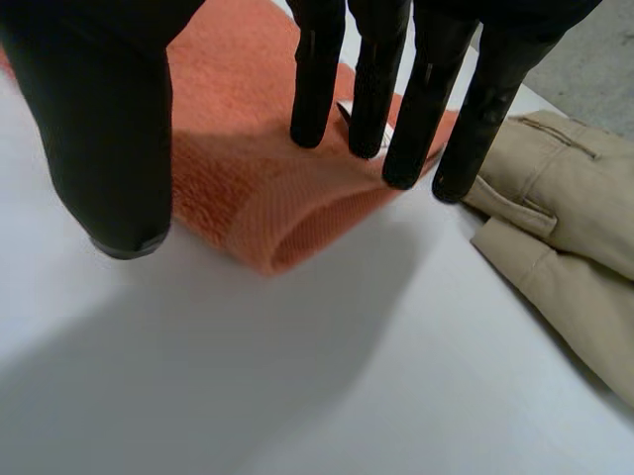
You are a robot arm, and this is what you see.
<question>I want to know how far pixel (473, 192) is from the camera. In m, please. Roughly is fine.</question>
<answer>0.21 metres or so.</answer>
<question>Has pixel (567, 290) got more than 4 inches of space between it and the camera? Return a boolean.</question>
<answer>true</answer>
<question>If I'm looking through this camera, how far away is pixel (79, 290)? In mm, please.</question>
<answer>I'd estimate 109 millimetres.</answer>
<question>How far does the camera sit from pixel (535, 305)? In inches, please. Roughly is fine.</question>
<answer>Approximately 7 inches.</answer>
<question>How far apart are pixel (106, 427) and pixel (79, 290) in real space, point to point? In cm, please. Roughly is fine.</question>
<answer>About 4 centimetres apart.</answer>
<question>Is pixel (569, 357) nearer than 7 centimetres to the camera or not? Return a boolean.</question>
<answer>false</answer>
